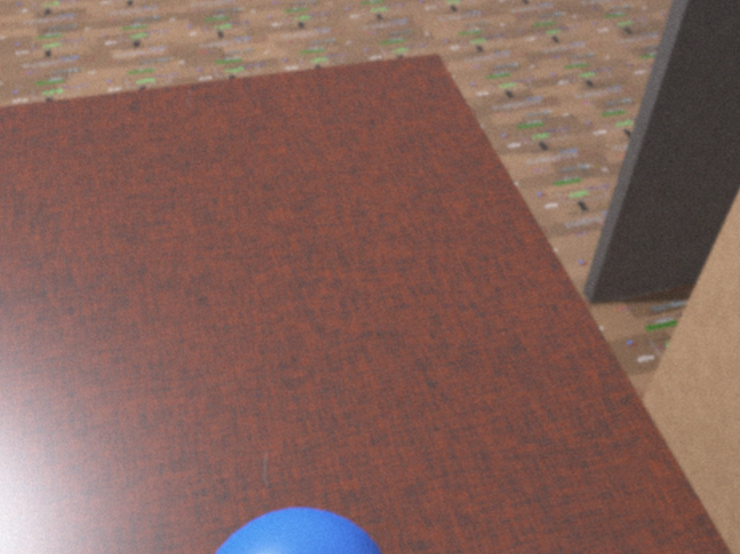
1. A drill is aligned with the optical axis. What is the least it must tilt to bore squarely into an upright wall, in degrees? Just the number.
45
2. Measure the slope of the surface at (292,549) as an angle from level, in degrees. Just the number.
9
